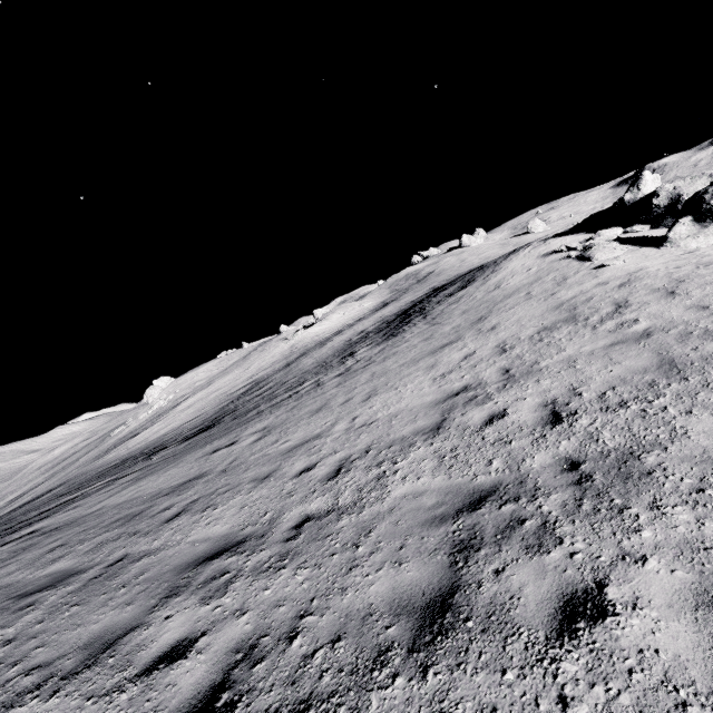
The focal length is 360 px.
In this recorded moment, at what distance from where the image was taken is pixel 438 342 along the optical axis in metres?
13.5

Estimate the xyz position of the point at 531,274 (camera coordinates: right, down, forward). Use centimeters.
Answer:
(816, -381, 1658)

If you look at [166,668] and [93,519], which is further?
[93,519]

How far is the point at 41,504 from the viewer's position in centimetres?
2130

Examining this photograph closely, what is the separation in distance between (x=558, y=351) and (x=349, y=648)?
25.3 feet

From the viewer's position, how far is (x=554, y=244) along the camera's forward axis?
1997 centimetres

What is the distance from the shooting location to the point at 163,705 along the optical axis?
330cm

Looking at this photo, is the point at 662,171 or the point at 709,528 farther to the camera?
the point at 662,171

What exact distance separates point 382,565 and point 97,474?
28.0 m

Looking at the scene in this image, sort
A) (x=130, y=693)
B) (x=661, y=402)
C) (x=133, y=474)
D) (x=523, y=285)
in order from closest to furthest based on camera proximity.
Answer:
(x=130, y=693) < (x=661, y=402) < (x=523, y=285) < (x=133, y=474)

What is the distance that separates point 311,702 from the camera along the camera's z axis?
9.30 ft

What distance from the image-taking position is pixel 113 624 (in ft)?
15.7

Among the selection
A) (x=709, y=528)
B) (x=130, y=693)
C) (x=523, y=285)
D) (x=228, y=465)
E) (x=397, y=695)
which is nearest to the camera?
(x=397, y=695)

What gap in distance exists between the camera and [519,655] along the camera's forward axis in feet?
8.64

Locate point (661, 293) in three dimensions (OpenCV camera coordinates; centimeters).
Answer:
(775, -160, 906)

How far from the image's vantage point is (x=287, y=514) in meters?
6.31

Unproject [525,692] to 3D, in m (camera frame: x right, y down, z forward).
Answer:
(1.13, 2.26, 2.40)

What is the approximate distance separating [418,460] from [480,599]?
3142 mm

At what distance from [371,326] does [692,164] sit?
3453 inches

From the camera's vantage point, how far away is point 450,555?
3912 millimetres

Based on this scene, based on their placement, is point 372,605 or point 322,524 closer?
point 372,605

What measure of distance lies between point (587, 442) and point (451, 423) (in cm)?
249

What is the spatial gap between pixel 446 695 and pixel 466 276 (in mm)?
25379
